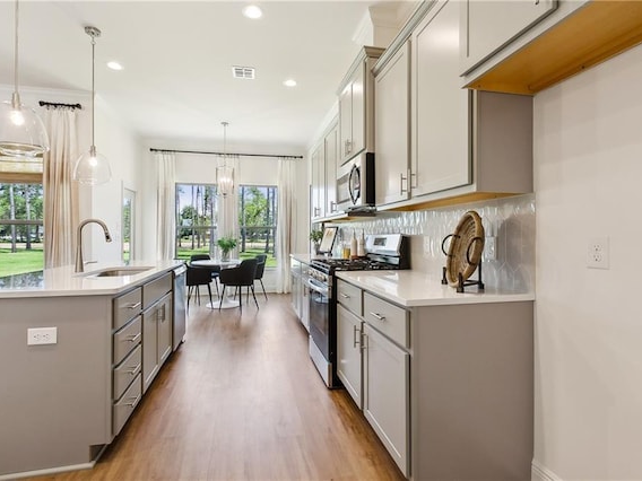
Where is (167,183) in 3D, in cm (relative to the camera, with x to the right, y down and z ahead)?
(-289, -108, 673)

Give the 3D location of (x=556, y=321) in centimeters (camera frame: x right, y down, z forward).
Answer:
(104, 36, 156)

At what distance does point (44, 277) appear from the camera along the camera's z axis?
94.9 inches

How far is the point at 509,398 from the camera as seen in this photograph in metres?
1.66

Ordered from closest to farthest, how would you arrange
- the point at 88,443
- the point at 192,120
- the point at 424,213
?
the point at 88,443
the point at 424,213
the point at 192,120

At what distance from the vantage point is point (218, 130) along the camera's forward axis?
6.20m

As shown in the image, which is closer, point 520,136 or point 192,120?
point 520,136

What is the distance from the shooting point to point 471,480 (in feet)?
5.33

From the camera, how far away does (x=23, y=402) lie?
71.1 inches

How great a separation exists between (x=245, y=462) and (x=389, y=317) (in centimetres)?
109

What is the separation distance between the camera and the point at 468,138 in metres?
1.63

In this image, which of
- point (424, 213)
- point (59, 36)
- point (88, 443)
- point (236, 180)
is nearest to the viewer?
point (88, 443)

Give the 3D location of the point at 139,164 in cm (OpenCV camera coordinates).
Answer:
(-337, -142, 663)

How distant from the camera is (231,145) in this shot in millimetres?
7078

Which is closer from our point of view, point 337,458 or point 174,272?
point 337,458

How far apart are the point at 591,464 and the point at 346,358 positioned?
1408 millimetres

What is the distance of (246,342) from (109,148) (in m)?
3.58

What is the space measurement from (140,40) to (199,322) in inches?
132

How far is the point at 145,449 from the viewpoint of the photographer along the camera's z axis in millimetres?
2004

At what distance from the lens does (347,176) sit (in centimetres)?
325

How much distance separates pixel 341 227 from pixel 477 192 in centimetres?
339

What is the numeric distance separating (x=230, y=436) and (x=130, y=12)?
333 cm

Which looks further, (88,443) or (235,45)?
(235,45)
